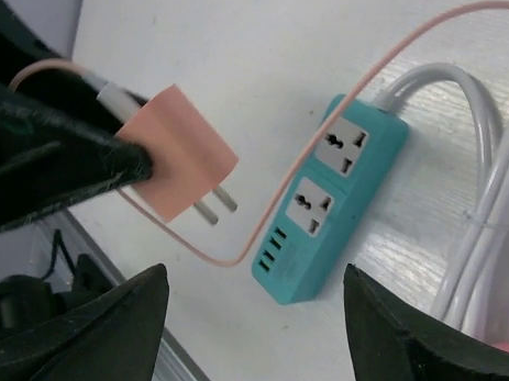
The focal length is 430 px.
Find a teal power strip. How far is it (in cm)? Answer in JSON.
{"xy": [332, 190], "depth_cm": 29.8}
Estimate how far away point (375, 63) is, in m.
0.308
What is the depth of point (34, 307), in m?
0.479
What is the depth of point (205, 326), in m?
0.444
